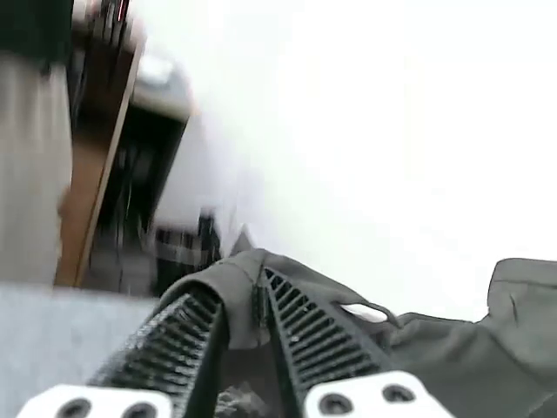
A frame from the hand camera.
Question: Is the surface at <469, 96> further back in the scene than the surface at <269, 74>?
[A] No [B] Yes
Answer: A

Question: What is the Euclidean distance between the surface at <269, 74> and the surface at <532, 222>?
[A] 37 cm [B] 25 cm [C] 80 cm [D] 54 cm
Answer: C

Question: Determine whether the surface at <261, 180> is located at a distance greater than 200 cm from the camera.
[A] No [B] Yes
Answer: A

Question: How far is the surface at <424, 207> from me, looking through this camera?
[A] 47 cm [B] 75 cm [C] 19 cm [D] 30 cm
Answer: B

Question: Depth ordering question: the surface at <443, 56> in front of the surface at <545, 75> relative to the camera?
[A] No [B] Yes
Answer: A

Question: Distance, the surface at <443, 56> to the surface at <261, 180>?
[A] 104 cm [B] 36 cm [C] 62 cm
Answer: C

Question: the depth at the surface at <532, 222>?
[A] 99 cm [B] 60 cm [C] 36 cm
Answer: B

Question: Determine the distance from the surface at <469, 96> to the surface at <545, 75>.
[A] 3 cm [B] 6 cm [C] 12 cm
Answer: C

